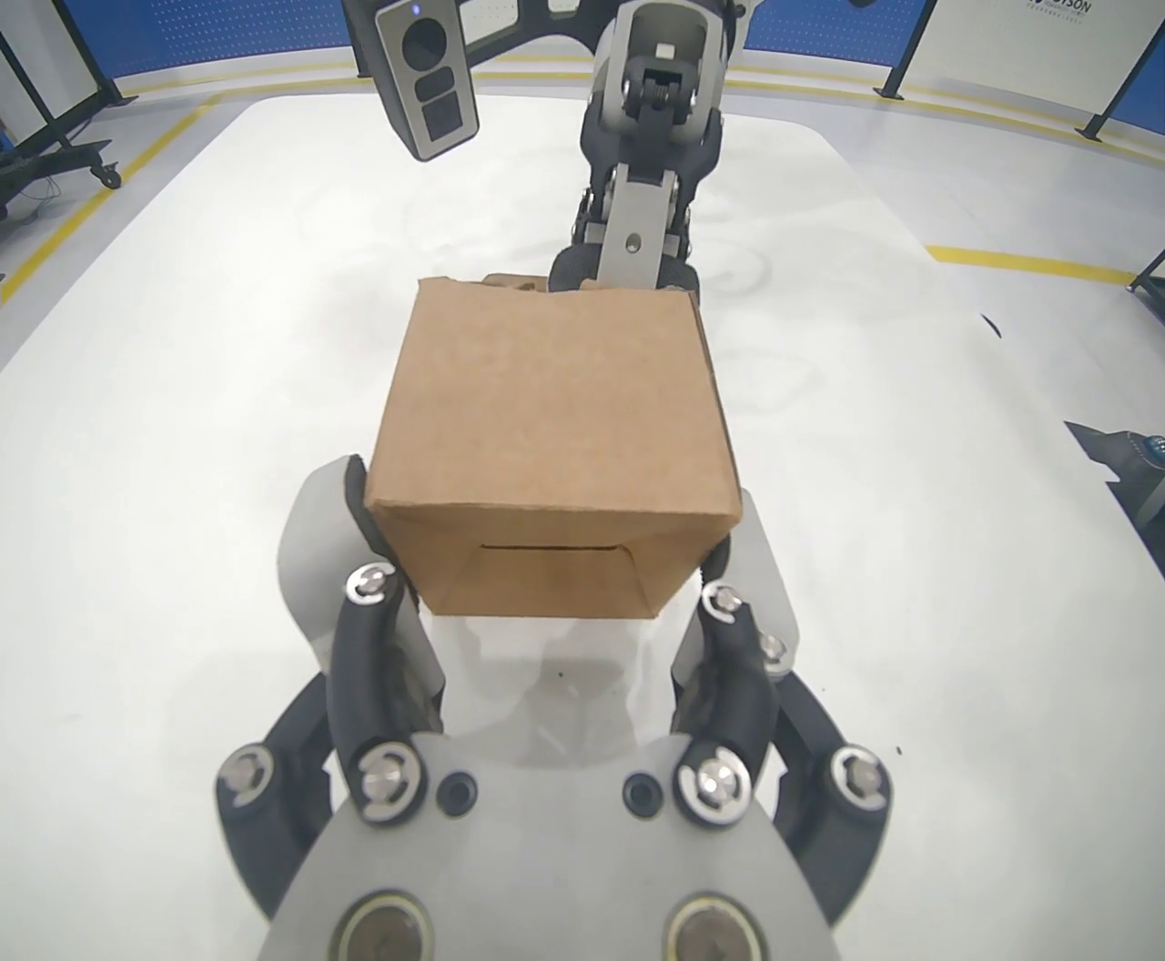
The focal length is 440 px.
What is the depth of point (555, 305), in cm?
12.6
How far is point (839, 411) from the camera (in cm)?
22.1
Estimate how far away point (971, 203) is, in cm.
159.5
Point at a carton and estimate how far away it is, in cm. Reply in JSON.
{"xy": [555, 429], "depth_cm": 9.9}
